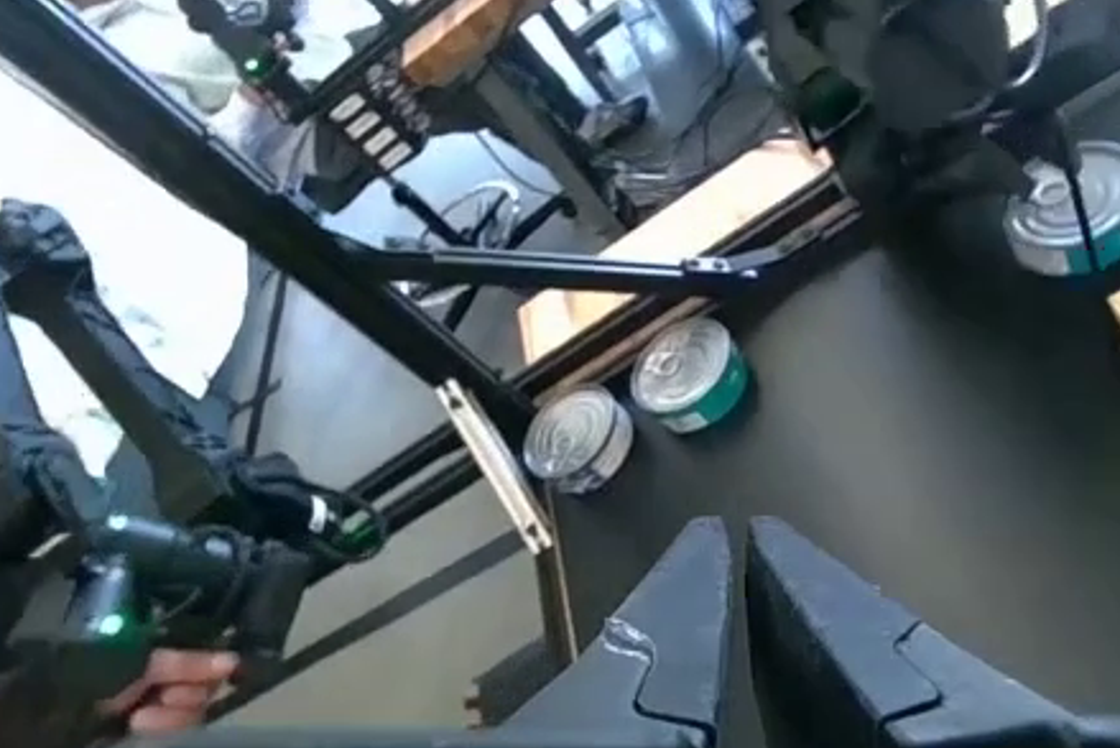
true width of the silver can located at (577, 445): 8 centimetres
